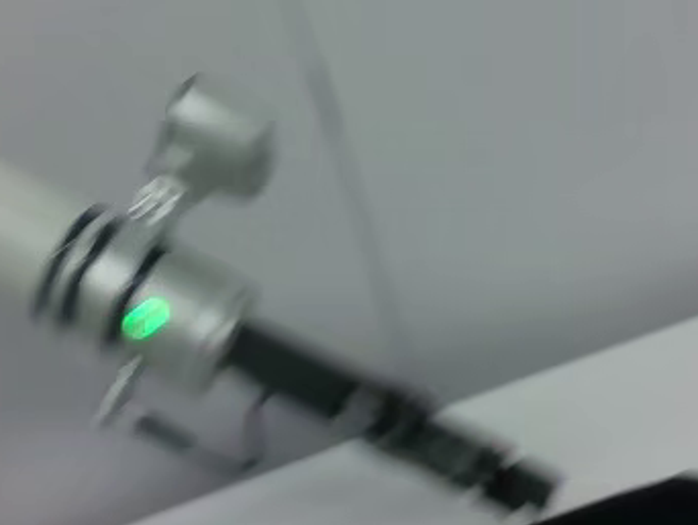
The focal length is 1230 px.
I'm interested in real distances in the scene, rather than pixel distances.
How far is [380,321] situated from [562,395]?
132 millimetres

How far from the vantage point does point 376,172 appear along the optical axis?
778 millimetres

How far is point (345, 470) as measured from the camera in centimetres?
72.8

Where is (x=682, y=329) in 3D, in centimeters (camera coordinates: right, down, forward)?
(20.7, 4.2, 78.0)

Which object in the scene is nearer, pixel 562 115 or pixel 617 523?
pixel 617 523

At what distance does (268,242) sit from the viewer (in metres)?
0.774

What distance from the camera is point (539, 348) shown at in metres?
0.837

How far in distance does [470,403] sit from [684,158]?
0.224m

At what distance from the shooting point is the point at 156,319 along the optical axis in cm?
51.1

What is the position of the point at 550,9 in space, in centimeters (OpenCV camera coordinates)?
(12.6, -15.9, 77.5)

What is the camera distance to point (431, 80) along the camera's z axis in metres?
0.770

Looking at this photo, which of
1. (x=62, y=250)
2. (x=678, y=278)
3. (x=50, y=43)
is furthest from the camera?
(x=678, y=278)

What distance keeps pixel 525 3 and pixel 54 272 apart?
1.267 feet

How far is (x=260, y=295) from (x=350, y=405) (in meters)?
0.257

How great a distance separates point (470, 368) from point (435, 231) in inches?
3.89

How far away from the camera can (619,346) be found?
78.1cm

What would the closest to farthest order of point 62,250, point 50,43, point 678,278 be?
point 62,250 < point 50,43 < point 678,278

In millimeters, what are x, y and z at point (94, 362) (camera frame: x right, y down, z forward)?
(-155, 61, 753)

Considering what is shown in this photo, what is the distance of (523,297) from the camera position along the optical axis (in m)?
0.825

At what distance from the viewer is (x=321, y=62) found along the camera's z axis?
0.749m

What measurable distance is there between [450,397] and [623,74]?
23.9cm

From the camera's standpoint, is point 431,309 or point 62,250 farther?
point 431,309

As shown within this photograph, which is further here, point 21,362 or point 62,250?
point 21,362
